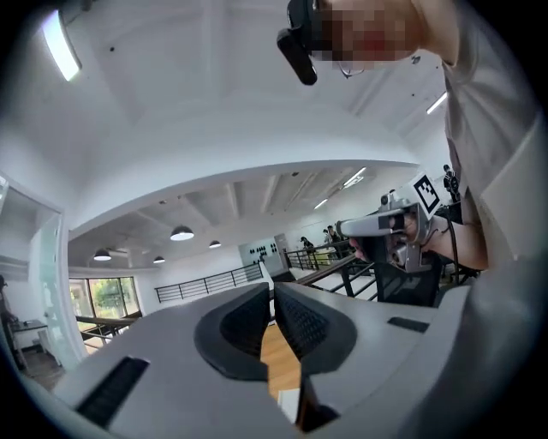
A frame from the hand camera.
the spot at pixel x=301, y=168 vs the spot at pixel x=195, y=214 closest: spot at pixel x=301, y=168
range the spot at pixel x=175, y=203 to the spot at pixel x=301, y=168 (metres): 3.86
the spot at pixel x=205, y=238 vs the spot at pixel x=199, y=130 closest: spot at pixel x=199, y=130
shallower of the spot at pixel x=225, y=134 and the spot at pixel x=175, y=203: spot at pixel x=225, y=134
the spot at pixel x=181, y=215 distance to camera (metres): 4.07
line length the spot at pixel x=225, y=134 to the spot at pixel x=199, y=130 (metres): 0.36
